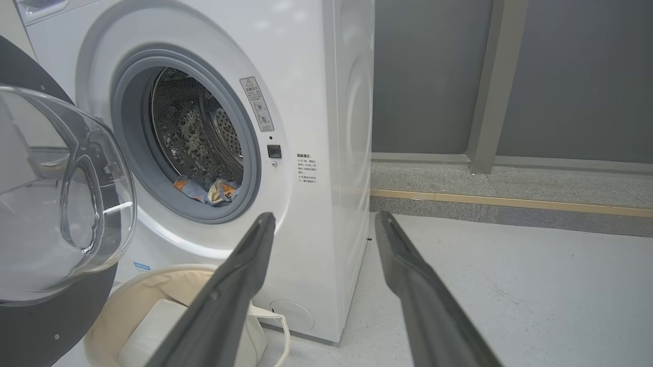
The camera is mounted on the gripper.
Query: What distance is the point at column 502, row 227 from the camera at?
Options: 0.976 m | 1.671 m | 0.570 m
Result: 0.976 m
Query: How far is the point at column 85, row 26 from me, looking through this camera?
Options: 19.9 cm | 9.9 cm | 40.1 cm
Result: 40.1 cm
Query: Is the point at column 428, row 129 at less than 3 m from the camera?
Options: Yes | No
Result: Yes
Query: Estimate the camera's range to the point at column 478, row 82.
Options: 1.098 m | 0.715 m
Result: 1.098 m
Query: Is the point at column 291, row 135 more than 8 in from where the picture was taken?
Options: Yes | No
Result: Yes
